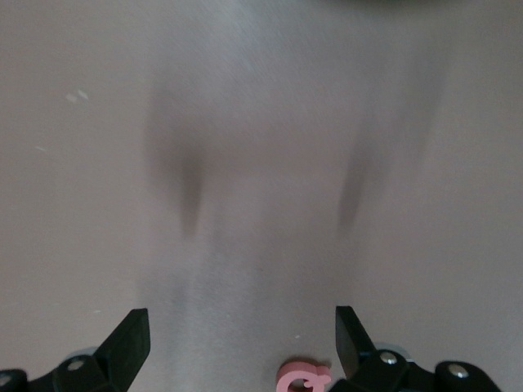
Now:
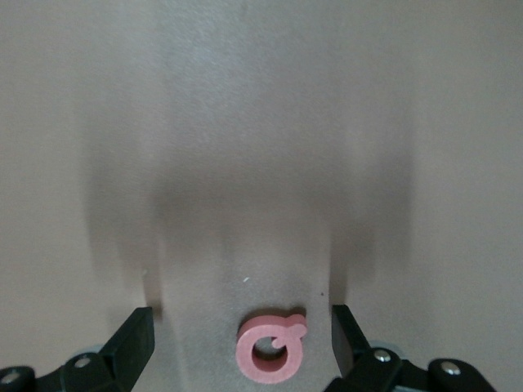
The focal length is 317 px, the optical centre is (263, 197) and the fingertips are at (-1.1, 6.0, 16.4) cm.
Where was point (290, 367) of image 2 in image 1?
out of view
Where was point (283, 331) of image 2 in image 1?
[314, 378]
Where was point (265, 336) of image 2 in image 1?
[300, 377]
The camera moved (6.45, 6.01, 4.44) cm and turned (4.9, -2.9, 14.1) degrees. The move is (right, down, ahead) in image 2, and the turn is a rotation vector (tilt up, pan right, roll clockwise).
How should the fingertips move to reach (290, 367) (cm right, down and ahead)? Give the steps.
In image 1: out of view, so can't triangulate
Depth ≈ 15.5 cm
Right of the camera = (x - centre x) · depth / focal length = (290 - 263) · 15.5 / 317 = 1.3 cm
Down from the camera = (y - centre y) · depth / focal length = (367 - 197) · 15.5 / 317 = 8.3 cm
From the fingertips = (right, down, depth) - fingertips = (1.3, 8.3, 15.5) - (-1.1, 6.0, 16.4) = (2.4, 2.3, -0.9) cm
Between the fingers? no
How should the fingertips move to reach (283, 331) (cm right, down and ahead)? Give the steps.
In image 1: (314, 378)
Lens distortion: small
With the camera's turn undone = (314, 378) rotated by (-4.9, 2.9, -14.1) degrees = (383, 397)
Disparity in x = 383 - 283 = 100 px
Pixels from centre = 383 - 263 = 120 px
Depth = (focal length · move right - pixels from centre · move ahead) / disparity = (317 · 6.45 - 120 · 4.44) / 100 = (2044.65 - 532.8) / 100 = 1511.85 / 100 = 15.1 cm
Right of the camera = (x - centre x) · depth / focal length = (283 - 263) · 15.1 / 317 = 1.0 cm
Down from the camera = (y - centre y) · depth / focal length = (331 - 197) · 15.1 / 317 = 6.4 cm
From the fingertips = (right, down, depth) - fingertips = (1.0, 6.4, 15.1) - (-1.1, 6.0, 16.4) = (2.1, 0.4, -1.3) cm
Between the fingers? maybe
